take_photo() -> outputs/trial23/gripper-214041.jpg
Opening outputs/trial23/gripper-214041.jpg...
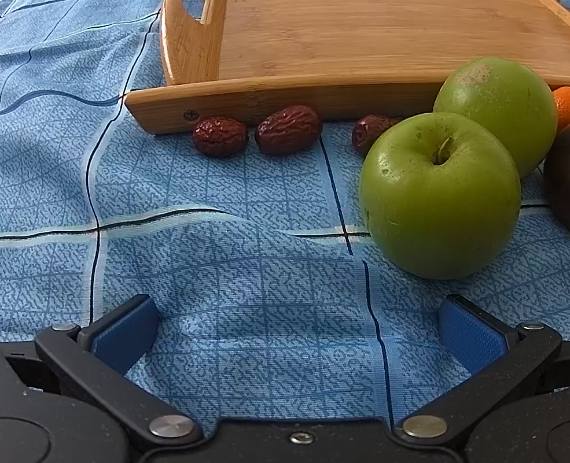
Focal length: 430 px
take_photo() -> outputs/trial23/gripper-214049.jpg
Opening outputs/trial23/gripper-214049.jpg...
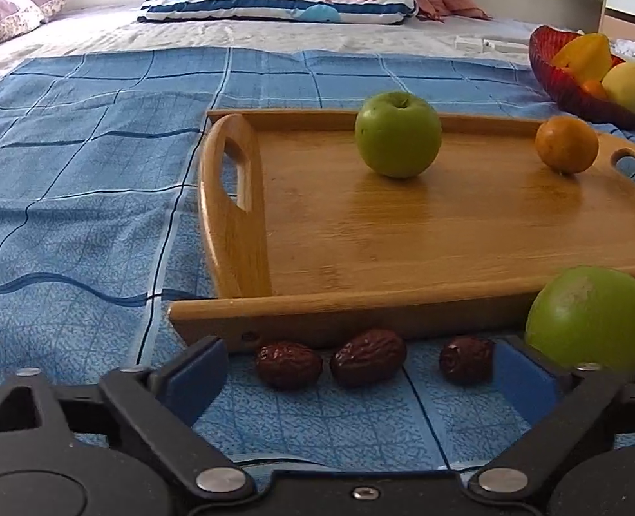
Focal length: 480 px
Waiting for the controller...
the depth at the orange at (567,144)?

roughly 0.33 m

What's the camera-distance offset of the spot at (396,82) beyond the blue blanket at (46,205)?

roughly 0.29 m

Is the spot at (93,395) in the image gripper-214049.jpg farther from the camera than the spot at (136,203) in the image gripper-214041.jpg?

no

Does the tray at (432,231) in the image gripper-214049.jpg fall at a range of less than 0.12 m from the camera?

no

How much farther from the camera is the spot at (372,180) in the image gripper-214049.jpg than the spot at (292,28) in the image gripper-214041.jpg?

0.06 m

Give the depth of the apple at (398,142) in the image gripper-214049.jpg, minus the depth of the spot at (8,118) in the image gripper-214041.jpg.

0.08 m

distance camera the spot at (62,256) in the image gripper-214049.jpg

roughly 0.26 m

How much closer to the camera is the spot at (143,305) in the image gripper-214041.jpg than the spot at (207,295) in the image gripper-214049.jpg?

0.09 m

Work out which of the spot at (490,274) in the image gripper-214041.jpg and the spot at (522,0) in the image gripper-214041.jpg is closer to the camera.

the spot at (490,274) in the image gripper-214041.jpg

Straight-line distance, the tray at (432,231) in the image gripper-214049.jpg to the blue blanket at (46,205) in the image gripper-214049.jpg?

roughly 0.26 m

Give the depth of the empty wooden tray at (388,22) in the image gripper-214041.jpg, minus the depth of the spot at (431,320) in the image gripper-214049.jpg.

0.07 m

